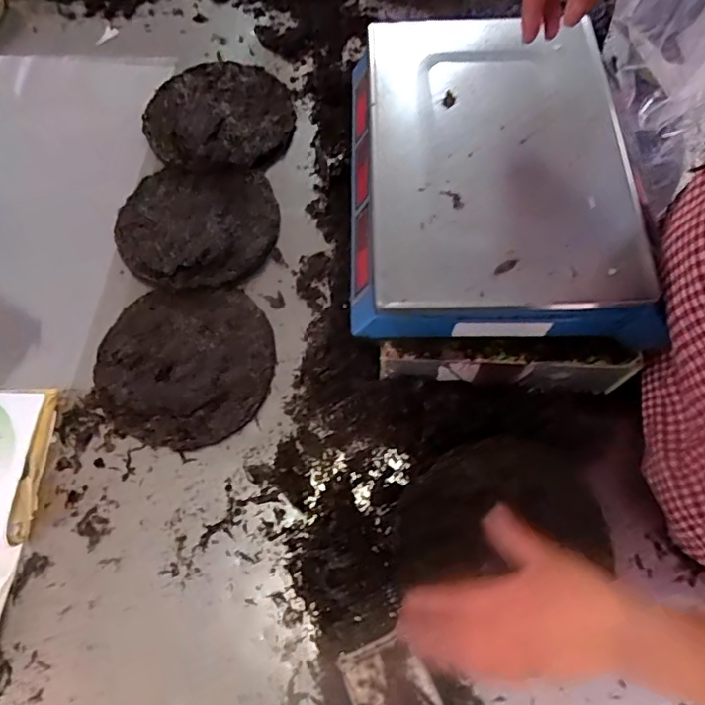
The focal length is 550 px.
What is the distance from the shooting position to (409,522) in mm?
516

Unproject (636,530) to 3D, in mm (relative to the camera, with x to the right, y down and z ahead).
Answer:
(284, 179, 553)

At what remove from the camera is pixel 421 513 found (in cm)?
52.0

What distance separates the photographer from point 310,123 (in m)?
0.79

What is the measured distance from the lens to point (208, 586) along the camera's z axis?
0.54m

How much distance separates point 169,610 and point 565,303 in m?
0.46

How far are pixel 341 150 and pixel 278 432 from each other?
1.311 ft

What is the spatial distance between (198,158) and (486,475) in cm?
54.3

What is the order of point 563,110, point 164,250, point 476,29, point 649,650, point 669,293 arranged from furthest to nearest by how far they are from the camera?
point 164,250, point 476,29, point 563,110, point 669,293, point 649,650

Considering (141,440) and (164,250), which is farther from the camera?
(164,250)

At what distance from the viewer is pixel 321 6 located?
0.87 metres

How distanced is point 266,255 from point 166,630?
0.42 metres

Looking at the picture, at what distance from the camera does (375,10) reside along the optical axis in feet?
2.87

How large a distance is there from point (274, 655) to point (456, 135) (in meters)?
0.52

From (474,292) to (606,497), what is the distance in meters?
0.27

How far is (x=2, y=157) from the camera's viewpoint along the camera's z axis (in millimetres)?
759

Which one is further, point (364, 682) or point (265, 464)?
point (265, 464)

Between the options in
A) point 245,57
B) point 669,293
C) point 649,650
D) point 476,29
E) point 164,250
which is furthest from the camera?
point 245,57

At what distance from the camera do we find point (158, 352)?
636 millimetres

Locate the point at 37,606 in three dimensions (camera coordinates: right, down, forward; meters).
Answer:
(-0.307, 0.247, 0.535)

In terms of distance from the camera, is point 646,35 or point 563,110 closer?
point 563,110

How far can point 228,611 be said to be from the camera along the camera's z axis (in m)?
0.53

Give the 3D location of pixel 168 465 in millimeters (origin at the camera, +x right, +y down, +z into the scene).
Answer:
(-197, 121, 592)
